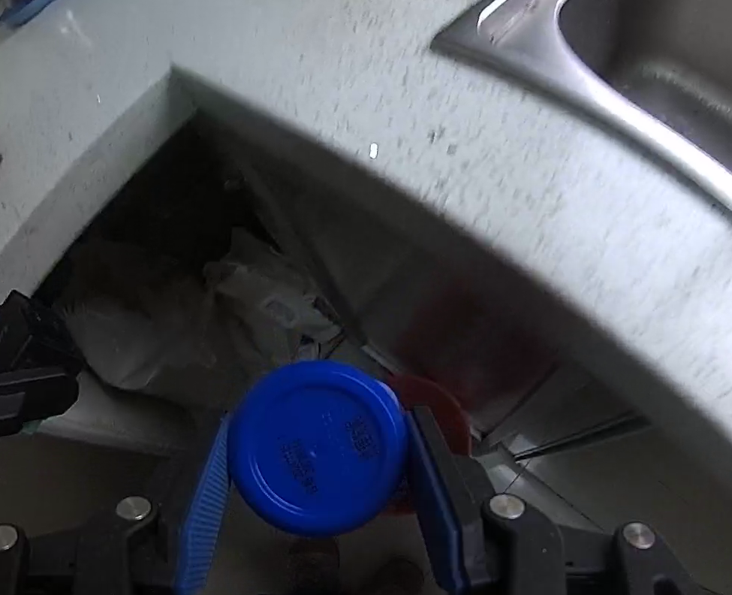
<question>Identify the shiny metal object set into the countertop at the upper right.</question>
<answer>It is a stainless steel sink.</answer>
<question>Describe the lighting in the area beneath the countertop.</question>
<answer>Dim and shadowy</answer>
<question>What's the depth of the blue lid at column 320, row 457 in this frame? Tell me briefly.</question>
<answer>Maybe 10.5 cm.</answer>
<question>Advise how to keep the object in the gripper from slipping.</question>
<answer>Keep a firm, even grip on both sides of it and move it smoothly.</answer>
